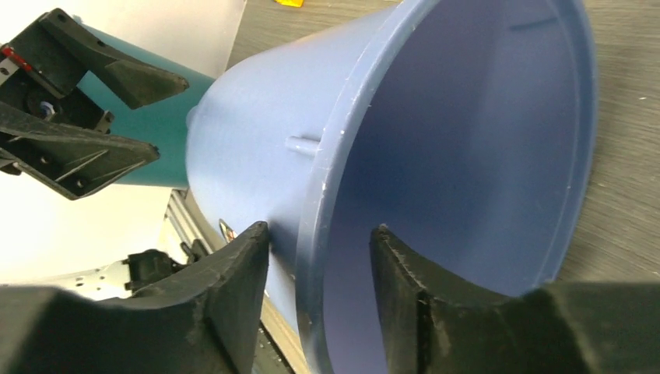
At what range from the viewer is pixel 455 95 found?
0.229 m

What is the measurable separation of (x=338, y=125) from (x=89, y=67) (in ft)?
1.040

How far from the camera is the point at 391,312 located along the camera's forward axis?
0.327ft

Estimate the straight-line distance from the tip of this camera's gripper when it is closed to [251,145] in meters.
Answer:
0.055

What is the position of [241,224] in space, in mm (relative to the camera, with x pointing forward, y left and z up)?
(172, 43, -17)

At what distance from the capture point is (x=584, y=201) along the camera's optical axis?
24.9 centimetres

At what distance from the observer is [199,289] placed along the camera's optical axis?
0.076 metres

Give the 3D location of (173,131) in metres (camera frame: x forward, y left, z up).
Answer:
(0.500, 0.228, 0.089)

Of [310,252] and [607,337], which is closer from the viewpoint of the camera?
[607,337]

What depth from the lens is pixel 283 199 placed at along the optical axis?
0.137m

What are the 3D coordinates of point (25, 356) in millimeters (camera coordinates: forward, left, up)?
(31, 28, -16)

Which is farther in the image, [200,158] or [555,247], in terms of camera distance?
[555,247]

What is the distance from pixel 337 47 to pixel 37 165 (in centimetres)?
24.7

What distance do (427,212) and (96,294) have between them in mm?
514

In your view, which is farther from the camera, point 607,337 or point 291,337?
point 291,337

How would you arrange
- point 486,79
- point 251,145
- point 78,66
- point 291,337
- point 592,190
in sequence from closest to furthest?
point 251,145
point 486,79
point 592,190
point 78,66
point 291,337

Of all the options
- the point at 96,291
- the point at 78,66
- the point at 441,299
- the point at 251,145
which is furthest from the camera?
the point at 96,291

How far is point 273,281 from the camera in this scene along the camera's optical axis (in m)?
0.147

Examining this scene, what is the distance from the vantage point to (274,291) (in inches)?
5.90

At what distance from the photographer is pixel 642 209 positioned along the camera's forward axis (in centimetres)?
22.6

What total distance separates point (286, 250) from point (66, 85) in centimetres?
28.7

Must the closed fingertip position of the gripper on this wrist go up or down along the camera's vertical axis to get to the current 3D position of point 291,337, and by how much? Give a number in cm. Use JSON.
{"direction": "down", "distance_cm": 18.7}

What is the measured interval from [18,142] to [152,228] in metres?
0.693

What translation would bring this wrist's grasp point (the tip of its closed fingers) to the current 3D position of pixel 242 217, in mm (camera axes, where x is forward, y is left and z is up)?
(21, 39, 5)

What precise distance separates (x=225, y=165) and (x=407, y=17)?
0.404ft

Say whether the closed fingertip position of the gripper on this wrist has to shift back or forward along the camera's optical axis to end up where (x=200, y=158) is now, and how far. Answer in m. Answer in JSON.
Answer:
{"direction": "forward", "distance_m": 0.081}

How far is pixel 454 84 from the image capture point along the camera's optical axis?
0.734ft
